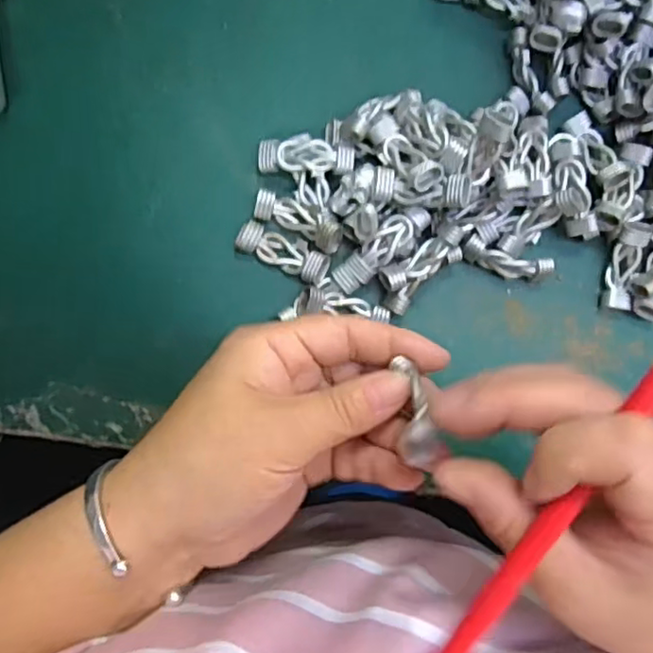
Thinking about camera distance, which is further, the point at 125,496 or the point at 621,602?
the point at 125,496

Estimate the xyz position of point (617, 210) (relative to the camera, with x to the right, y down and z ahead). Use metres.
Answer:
(0.144, -0.058, 0.299)

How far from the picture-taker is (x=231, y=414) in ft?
0.729

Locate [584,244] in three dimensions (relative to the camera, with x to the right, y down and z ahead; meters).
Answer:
(0.135, -0.043, 0.318)

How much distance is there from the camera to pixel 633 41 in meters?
0.303

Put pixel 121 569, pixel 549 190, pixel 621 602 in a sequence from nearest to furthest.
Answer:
pixel 621 602
pixel 121 569
pixel 549 190

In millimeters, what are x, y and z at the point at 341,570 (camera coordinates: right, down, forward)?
(7, 103, 276)

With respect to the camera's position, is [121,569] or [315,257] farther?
[315,257]

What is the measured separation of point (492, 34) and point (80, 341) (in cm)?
25.9

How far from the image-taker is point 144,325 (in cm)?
31.6

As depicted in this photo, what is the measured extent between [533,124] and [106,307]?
9.12 inches

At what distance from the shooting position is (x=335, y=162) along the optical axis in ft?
0.980

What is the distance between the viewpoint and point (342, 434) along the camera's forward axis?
0.770 feet

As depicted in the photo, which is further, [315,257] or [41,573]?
[315,257]

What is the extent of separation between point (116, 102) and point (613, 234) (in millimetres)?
258

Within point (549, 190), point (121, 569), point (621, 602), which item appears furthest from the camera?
point (549, 190)

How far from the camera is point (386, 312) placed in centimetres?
30.3

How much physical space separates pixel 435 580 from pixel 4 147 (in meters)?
0.282

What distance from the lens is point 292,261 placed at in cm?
30.9

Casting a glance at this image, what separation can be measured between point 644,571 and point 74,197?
28.8 centimetres

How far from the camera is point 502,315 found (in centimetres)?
31.6

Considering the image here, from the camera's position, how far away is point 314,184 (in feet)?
0.996

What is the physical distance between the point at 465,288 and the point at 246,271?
0.362 feet
